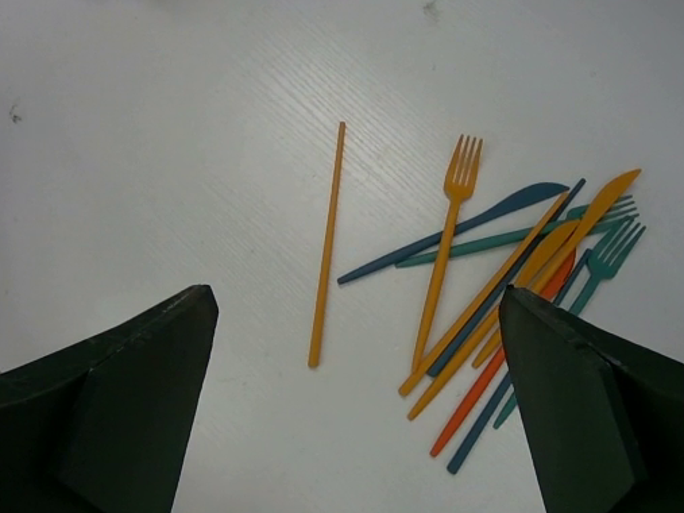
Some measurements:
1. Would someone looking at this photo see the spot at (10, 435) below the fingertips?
Yes.
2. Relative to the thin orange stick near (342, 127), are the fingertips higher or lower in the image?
In the image, the fingertips appear lower than the thin orange stick near (342, 127).
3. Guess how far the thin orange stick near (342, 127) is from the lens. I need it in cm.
It's 41.8 centimeters away.
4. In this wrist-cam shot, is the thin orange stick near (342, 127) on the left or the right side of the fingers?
Going by the photo, left.
